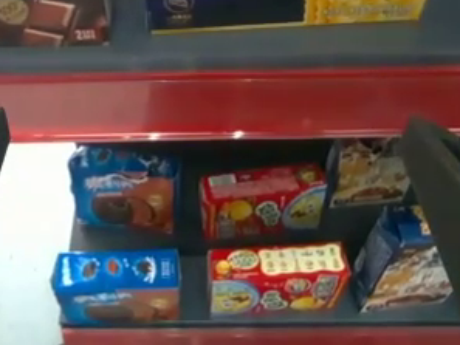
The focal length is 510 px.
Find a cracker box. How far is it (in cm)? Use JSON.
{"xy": [285, 277], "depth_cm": 52.9}
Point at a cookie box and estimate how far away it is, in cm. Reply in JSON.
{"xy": [113, 285], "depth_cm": 52.7}
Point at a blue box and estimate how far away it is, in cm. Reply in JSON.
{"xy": [400, 271], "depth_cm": 51.7}
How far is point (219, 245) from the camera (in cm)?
64.5
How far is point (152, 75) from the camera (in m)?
0.276
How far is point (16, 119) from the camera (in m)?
0.289
